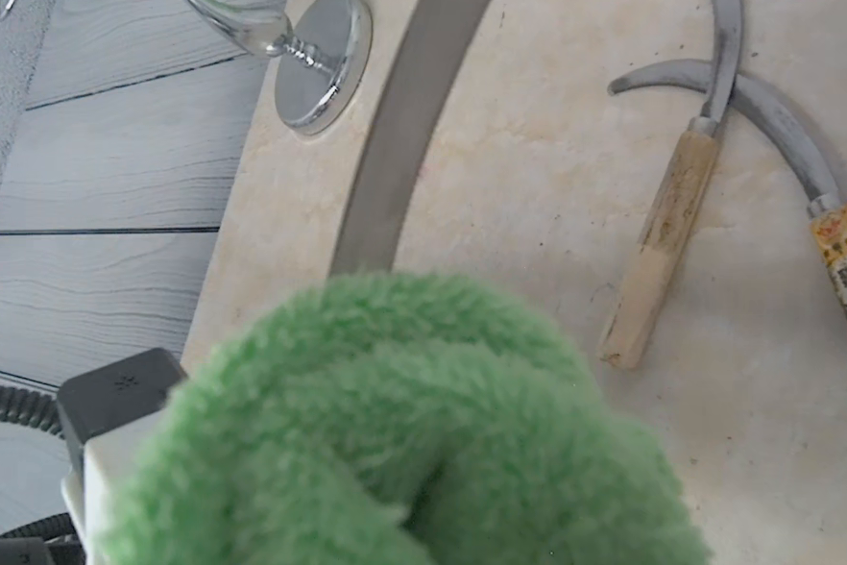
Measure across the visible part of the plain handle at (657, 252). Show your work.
Real size ≈ 12.6 cm
Opposite edges: (614, 366), (704, 133)
Apparent size = √((704 − 614)² + (366 − 133)²) = 250 px
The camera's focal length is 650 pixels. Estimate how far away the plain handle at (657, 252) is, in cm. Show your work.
Depth = focal length × real size ÷ apparent size = 650 × 12.6 ÷ 250 = 32.8 cm
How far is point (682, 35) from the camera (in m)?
0.390
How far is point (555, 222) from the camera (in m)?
0.421
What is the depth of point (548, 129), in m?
0.446
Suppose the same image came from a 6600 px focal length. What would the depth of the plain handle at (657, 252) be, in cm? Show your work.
Depth = focal length × real size ÷ apparent size = 6600 × 12.6 ÷ 250 = 332.6 cm
